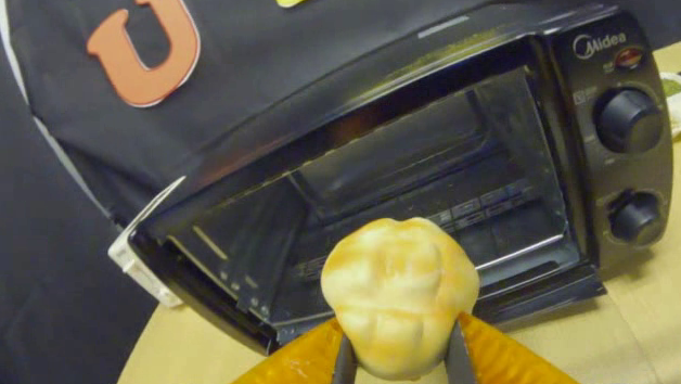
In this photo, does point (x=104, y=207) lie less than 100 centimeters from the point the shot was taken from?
yes
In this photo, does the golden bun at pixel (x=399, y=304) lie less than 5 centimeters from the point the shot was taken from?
no
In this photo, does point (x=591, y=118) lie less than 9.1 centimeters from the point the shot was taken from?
no
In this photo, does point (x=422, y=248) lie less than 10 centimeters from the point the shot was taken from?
no
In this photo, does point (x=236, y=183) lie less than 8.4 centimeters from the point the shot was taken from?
no
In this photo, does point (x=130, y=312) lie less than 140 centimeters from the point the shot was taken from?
yes
